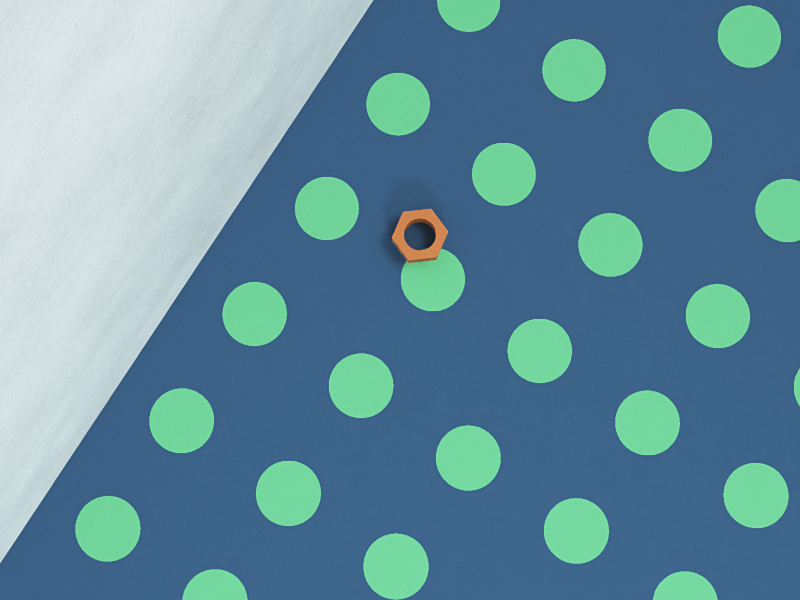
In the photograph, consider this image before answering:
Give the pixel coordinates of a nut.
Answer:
(424,218)

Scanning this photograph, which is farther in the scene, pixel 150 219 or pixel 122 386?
pixel 122 386

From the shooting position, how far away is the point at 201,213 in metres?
0.417

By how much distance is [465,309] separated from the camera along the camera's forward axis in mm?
453

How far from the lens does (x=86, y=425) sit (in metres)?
0.444

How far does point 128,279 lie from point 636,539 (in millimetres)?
153

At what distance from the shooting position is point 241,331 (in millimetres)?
453

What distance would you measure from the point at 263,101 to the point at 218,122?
3.4 centimetres

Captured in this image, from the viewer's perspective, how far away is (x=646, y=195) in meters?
0.456

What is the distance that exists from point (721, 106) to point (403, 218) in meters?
0.091

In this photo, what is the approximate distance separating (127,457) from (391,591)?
0.254 ft

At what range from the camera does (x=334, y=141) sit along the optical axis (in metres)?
0.457

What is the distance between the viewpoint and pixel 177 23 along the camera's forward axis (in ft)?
0.970

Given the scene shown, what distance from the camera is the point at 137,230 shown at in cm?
36.3

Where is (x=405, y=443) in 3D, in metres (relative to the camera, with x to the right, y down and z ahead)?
(0.001, 0.038, 0.450)

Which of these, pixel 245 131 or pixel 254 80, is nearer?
pixel 254 80

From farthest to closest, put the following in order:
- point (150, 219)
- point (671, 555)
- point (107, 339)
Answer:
point (671, 555)
point (107, 339)
point (150, 219)

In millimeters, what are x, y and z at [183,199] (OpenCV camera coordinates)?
(-49, -23, 387)
